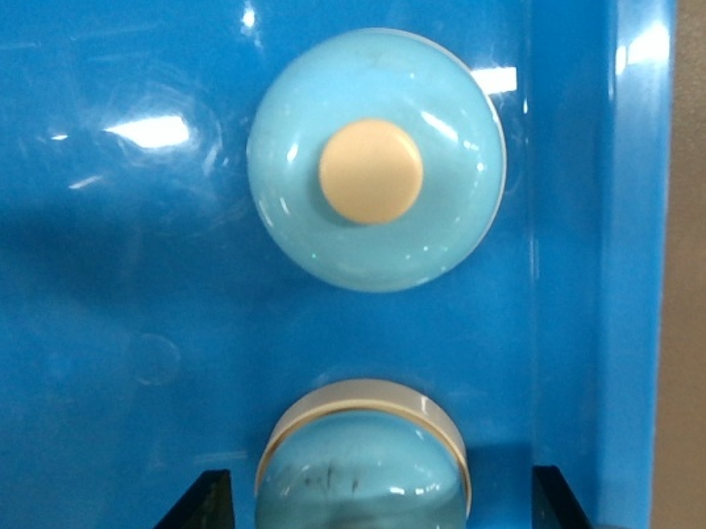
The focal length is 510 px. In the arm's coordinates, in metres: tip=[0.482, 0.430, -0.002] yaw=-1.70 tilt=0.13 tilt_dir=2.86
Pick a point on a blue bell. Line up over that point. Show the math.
Blue bell: pixel (362, 480)
Going straight down, the gripper lands at: (381, 476)
Gap right in the image ≈ -0.002 m
Gap up in the image ≈ 0.021 m
Image right, in the arm's axes = (cos(yaw), sin(yaw)) = (cos(-1.70), sin(-1.70)) = (-0.129, -0.992)
Image up, in the arm's axes = (-sin(yaw), cos(yaw)) = (0.992, -0.129)
Move = gap right · image right + gap up · image up = -0.002 · (-0.129, -0.992) + 0.021 · (0.992, -0.129) = (0.021, -0.001) m
Target = tip + move = (0.482, 0.430) + (0.021, -0.001) = (0.503, 0.429) m
Length of the move = √(0.021² + (-0.001)²) = 0.021 m
Lined up already (within 0.02 m)? 0.021 ≥ 0.02, so no
